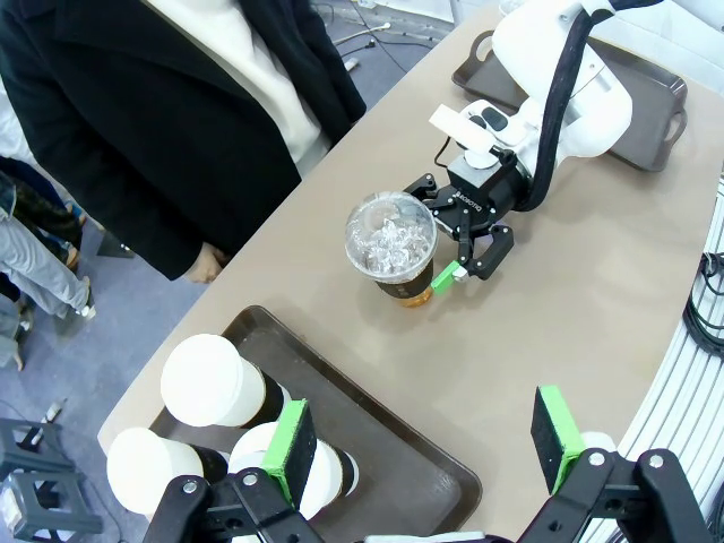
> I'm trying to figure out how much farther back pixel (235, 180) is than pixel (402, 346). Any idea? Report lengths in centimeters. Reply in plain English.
Behind pixel (402, 346), at a greater camera distance, sits pixel (235, 180), by 12.0 cm.
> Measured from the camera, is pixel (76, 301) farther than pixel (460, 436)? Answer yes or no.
yes
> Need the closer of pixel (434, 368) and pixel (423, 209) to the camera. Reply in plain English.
Checking pixel (434, 368) against pixel (423, 209), the one with less depth is pixel (423, 209).
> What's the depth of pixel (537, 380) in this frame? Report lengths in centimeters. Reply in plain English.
The photo places pixel (537, 380) at a depth of 44.2 cm.
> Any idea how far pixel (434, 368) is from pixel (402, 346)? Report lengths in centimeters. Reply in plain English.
The direct distance between pixel (434, 368) and pixel (402, 346) works out to 5.0 cm.
